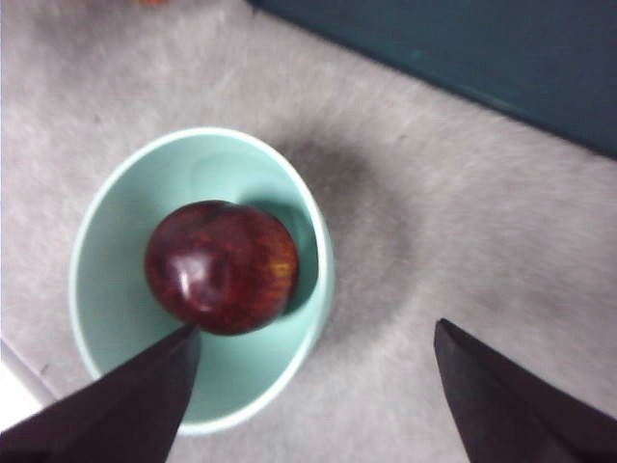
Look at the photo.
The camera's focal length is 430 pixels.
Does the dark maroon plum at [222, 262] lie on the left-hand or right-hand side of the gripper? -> Confirmed: left.
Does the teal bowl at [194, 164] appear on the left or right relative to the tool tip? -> The answer is left.
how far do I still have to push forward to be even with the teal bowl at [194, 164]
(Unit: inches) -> I'd say 3.9 inches.
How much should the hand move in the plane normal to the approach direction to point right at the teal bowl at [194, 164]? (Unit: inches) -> It's 2.3 inches to the left and 1.1 inches up.
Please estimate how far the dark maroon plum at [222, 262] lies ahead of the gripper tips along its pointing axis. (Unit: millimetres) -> About 47 millimetres along the axis.
